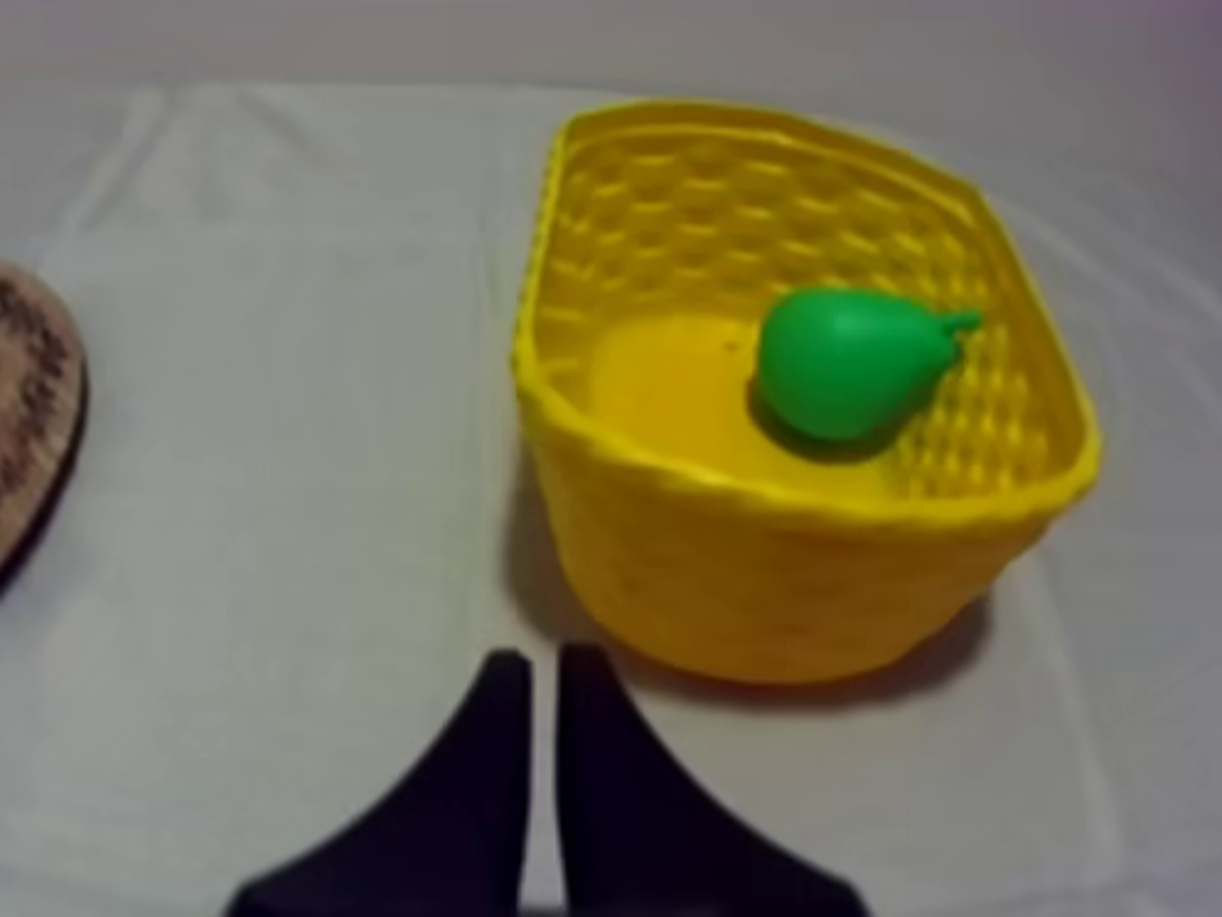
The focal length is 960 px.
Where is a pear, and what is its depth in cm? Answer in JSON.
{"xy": [856, 350], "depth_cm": 35.6}
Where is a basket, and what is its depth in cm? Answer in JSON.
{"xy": [765, 561], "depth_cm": 24.7}
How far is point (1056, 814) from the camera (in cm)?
27.9
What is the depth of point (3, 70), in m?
0.559
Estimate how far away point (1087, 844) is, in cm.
27.2
